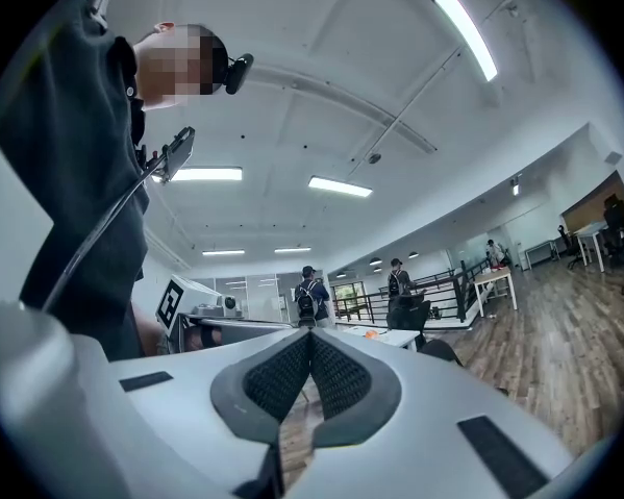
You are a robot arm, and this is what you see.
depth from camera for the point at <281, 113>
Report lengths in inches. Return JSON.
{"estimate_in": 68.3}

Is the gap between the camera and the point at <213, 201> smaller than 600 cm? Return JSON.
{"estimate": true}

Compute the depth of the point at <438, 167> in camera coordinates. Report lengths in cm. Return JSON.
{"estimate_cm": 225.3}

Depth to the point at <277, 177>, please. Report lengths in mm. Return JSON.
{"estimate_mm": 2879}

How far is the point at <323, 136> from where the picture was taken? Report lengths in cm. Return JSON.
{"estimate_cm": 220.3}

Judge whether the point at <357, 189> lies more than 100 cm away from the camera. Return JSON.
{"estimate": true}

